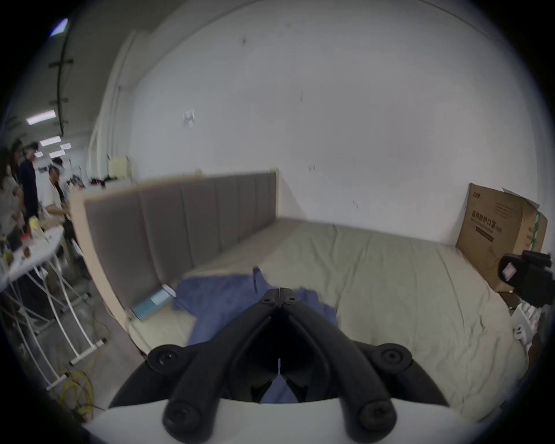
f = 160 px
### From where the camera is, is pixel (183, 121) the more distant one compared to pixel (272, 301)?
(A) No
(B) Yes
(B)

### Depth reading at pixel (199, 286)?
(A) 0.967 m
(B) 3.985 m
(C) 0.477 m
(D) 1.963 m
(C)

### Need the closer of pixel (325, 134) and pixel (247, 319) to the camera.
(A) pixel (247, 319)
(B) pixel (325, 134)
(A)

### Guess how far pixel (192, 239) is from the lens.
(A) 1.403 m
(B) 0.889 m
(C) 0.563 m
(D) 2.214 m
(C)

### Say the depth of pixel (348, 183).
(A) 1.030 m
(B) 0.645 m
(C) 0.404 m
(D) 0.253 m
(A)

### Pixel (348, 183) is how far from pixel (199, 286)?
(A) 1.040 m
(B) 0.536 m
(C) 0.277 m
(D) 2.015 m
(A)

